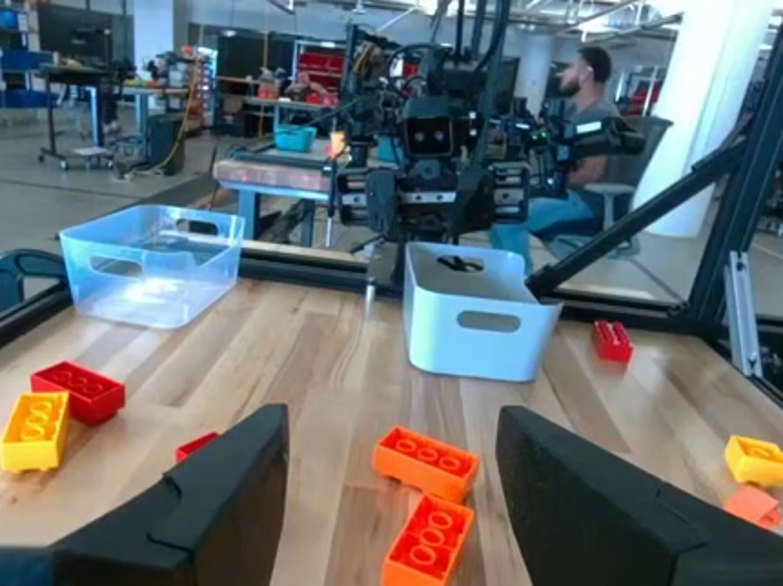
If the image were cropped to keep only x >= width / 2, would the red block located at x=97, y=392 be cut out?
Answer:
yes
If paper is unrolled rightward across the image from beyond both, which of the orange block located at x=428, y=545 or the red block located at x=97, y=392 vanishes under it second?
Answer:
the orange block
